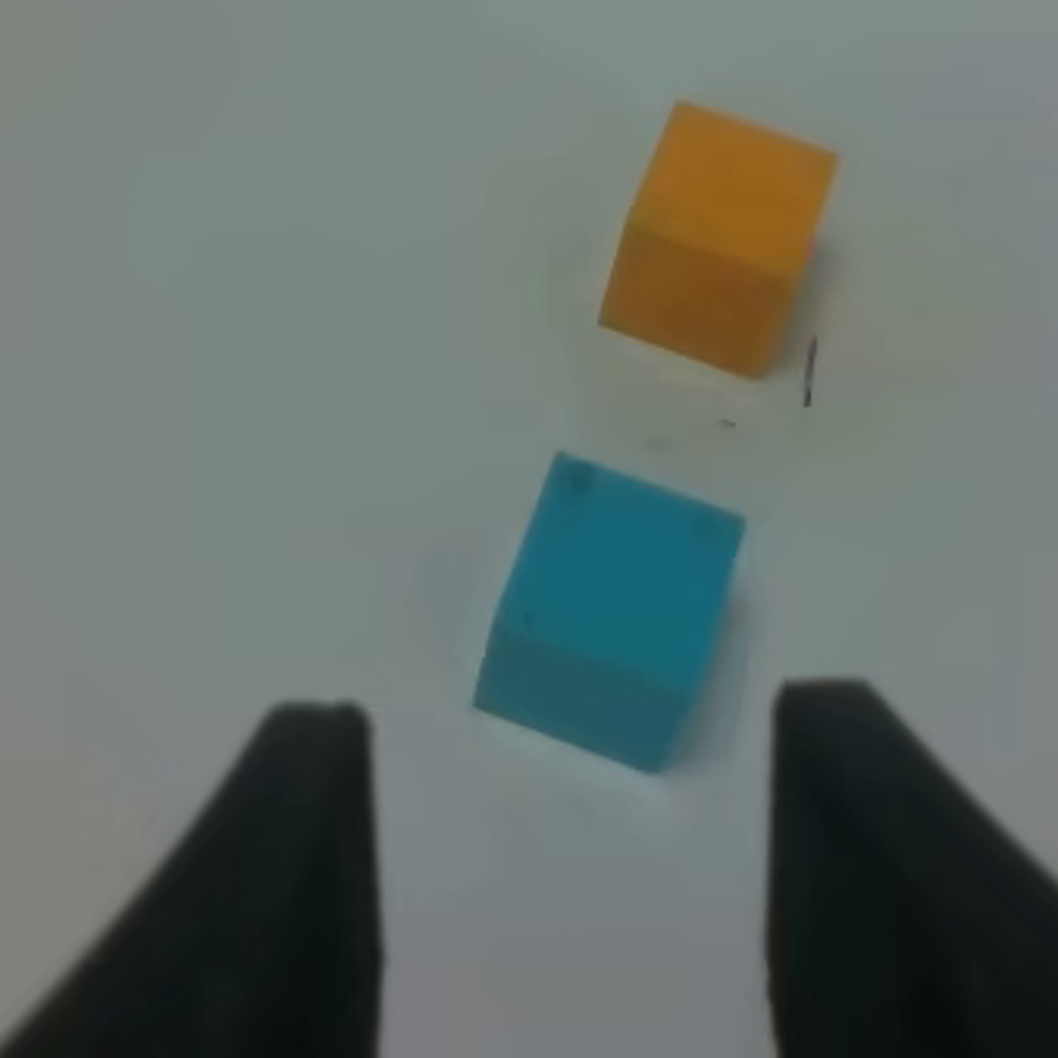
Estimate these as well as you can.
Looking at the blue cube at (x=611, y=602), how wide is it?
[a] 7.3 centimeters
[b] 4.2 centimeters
b
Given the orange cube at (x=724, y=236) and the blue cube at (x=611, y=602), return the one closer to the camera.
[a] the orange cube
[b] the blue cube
b
